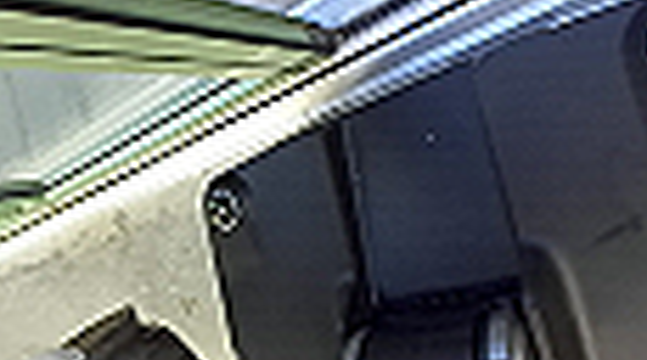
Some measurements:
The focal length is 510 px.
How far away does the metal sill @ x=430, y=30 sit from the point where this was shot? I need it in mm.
The metal sill @ x=430, y=30 sits about 781 millimeters away.
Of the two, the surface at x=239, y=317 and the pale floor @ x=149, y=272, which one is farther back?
The pale floor @ x=149, y=272 is further away.
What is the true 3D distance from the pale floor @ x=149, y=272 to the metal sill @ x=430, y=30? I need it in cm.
That's roughly 91.4 centimeters.
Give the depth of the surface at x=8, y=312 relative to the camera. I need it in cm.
It's roughly 168.9 centimeters from the lens.
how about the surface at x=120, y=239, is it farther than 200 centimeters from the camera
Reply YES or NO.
NO
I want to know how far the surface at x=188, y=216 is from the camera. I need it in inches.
About 45.9 inches from the camera.
